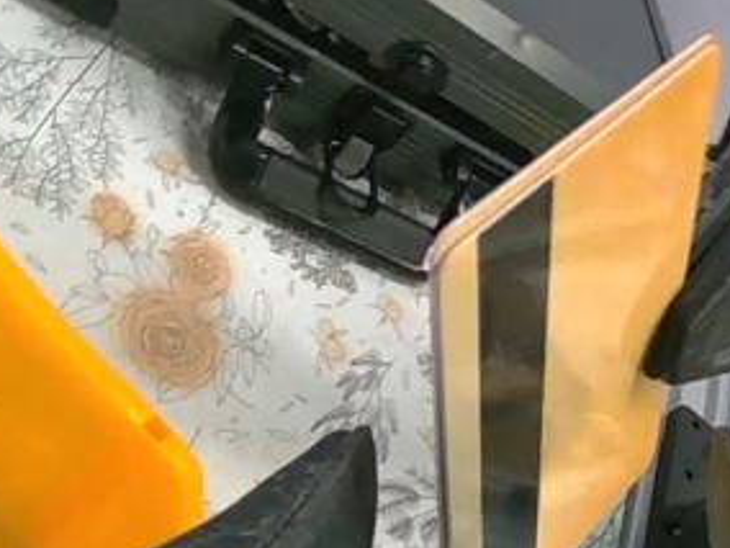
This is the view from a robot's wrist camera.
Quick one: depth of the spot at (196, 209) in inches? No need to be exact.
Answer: 19
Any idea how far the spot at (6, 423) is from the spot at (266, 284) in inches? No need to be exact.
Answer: 7
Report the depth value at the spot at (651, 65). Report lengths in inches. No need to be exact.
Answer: 24
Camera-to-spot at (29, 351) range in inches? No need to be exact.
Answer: 13
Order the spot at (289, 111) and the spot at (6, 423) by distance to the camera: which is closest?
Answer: spot at (6, 423)
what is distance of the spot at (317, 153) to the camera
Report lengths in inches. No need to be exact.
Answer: 21
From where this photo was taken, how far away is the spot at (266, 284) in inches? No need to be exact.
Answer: 19
